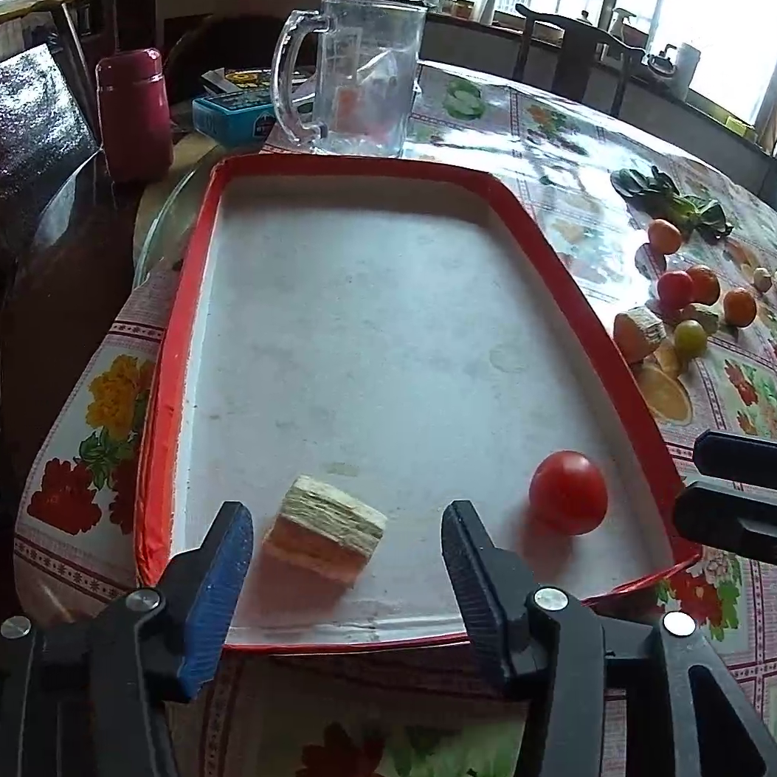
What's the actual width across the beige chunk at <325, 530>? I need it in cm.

3.2 centimeters

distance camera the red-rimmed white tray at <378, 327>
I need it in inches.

9.0 inches

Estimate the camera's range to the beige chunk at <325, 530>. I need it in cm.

13.5 centimeters

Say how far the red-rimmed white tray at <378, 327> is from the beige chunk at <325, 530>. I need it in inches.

4.8 inches

